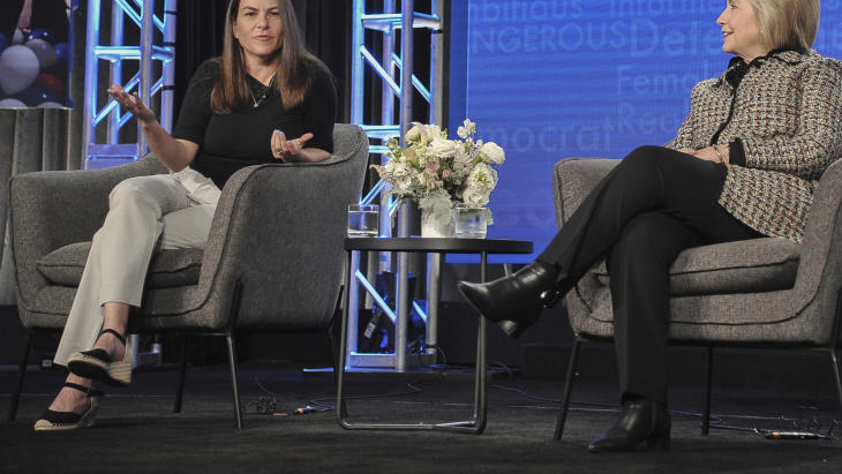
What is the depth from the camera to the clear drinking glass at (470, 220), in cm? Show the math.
Edges: (453, 222), (492, 222)
Real span parallel to the image plane ≈ 9.2 cm
Span in the image = 492 − 453 = 39 px
Focal length ≈ 2630 px
Depth = focal length × real span ÷ span in the image = 2630 × 9.2 ÷ 39 = 620.4 cm
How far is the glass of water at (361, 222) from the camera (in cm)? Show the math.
Edges: (347, 220), (379, 220)
Real span parallel to the image plane ≈ 7.8 cm
Span in the image = 379 − 347 = 32 px
Depth = focal length × real span ÷ span in the image = 2630 × 7.8 ÷ 32 = 641.1 cm
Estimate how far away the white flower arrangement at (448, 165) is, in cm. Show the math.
Edges: (375, 167), (499, 167)
Real span parallel to the image plane ≈ 29.3 cm
Span in the image = 499 − 375 = 124 px
Depth = focal length × real span ÷ span in the image = 2630 × 29.3 ÷ 124 = 621.4 cm
